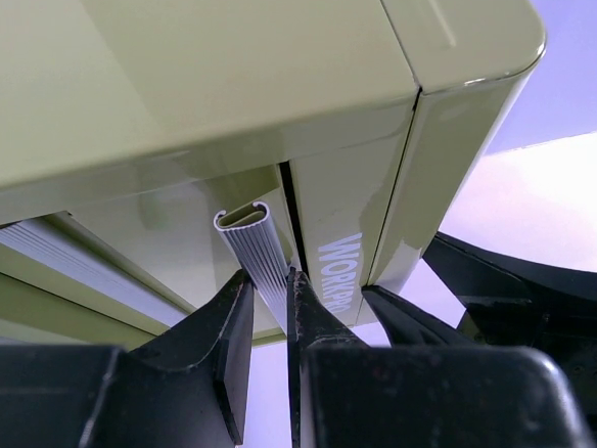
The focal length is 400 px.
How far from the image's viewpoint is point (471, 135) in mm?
107

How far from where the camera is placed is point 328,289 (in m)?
0.21

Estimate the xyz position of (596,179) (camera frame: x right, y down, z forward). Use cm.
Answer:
(52.3, -7.8, 71.9)

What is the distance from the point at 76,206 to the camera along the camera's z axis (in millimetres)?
98

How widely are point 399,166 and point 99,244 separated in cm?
10.0

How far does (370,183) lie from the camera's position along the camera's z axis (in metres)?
0.12

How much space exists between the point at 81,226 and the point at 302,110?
0.08m

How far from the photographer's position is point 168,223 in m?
0.13

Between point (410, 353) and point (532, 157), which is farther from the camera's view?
point (532, 157)

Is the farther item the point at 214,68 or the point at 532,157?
the point at 532,157

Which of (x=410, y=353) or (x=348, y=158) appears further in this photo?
(x=348, y=158)

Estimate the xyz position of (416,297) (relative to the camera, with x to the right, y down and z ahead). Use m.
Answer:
(0.201, 0.125, 0.690)

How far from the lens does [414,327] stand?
20.0 centimetres

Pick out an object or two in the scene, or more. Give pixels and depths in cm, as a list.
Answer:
- ribbed silver drawer handle (255,253): 12.2 cm

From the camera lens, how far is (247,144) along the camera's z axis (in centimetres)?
9.1

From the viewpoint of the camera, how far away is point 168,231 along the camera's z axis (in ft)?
0.43

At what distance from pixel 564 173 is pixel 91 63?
833 mm

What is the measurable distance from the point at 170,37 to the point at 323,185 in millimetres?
55
